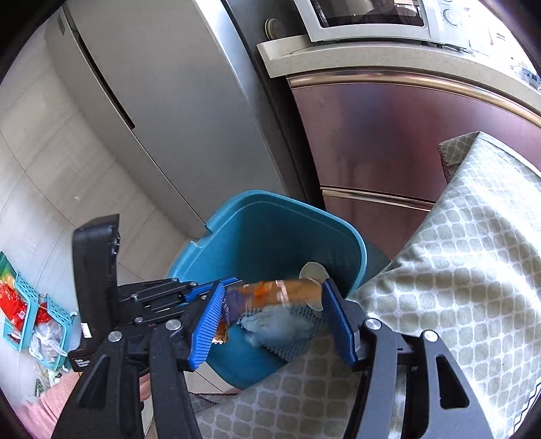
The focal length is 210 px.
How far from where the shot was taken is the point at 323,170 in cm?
52.5

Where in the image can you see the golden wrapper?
(271, 298)

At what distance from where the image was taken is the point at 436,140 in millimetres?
286

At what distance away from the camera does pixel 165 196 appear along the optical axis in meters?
0.914

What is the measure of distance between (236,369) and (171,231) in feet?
4.113

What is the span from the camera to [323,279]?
28.8cm

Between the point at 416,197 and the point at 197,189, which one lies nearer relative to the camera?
the point at 416,197

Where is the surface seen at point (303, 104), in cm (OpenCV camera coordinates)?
(6.7, -28.0, 38.1)

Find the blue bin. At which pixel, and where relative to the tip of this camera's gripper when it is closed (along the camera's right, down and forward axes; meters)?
(271, 216), offset (-0.002, -0.060, 0.147)

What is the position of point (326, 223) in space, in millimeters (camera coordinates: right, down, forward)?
(56, -12, 211)

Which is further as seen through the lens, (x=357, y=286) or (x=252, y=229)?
(x=252, y=229)

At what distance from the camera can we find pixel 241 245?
303 millimetres

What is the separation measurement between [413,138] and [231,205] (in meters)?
0.377

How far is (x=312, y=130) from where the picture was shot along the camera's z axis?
432 millimetres

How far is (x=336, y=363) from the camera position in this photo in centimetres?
8.4

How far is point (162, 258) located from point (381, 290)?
1.378m

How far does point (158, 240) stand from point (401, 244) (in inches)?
50.78

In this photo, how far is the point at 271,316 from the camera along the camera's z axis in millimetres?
281

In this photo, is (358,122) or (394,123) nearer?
(394,123)
